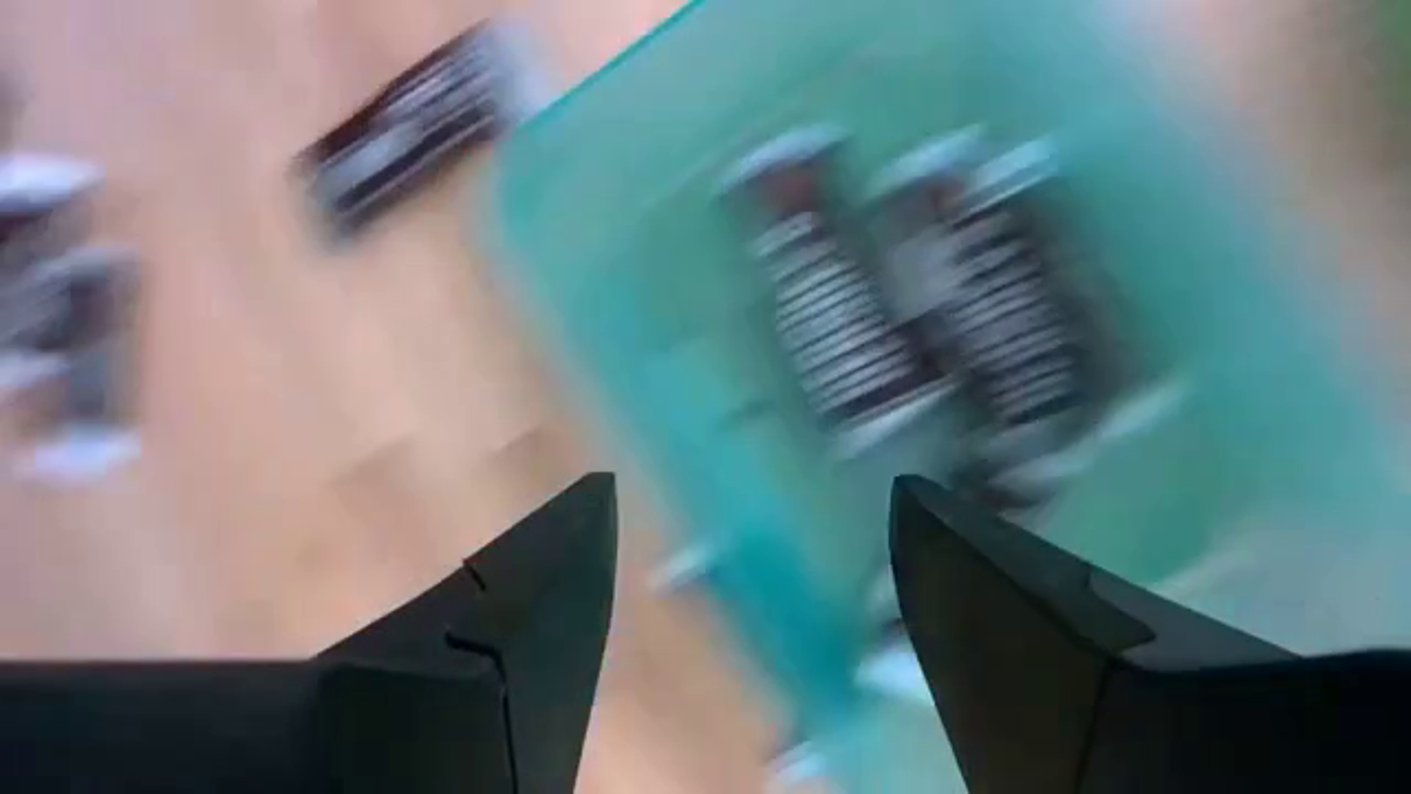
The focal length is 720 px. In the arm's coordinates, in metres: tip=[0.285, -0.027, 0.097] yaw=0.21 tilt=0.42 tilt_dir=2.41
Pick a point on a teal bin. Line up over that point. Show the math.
Teal bin: pixel (1231, 503)
Where the gripper would land: (827, 449)
Gap right in the picture ≈ 0.105 m
Gap up in the picture ≈ -0.012 m
Picture right, in the arm's axes = (cos(yaw), sin(yaw)) = (cos(0.21), sin(0.21)) = (0.978, 0.208)
Picture up, in the arm's axes = (-sin(yaw), cos(yaw)) = (-0.208, 0.978)
Move = gap right * picture right + gap up * picture up = 0.105 * (0.978, 0.208) + (-0.012) * (-0.208, 0.978) = (0.105, 0.010) m
Target = tip + move = (0.285, -0.027) + (0.105, 0.010) = (0.390, -0.017) m
Distance to move = sqrt(0.105^2 + 0.010^2) = 0.105 m
Lined up before the move (within 0.02 m)? 0.105 >= 0.02, so no
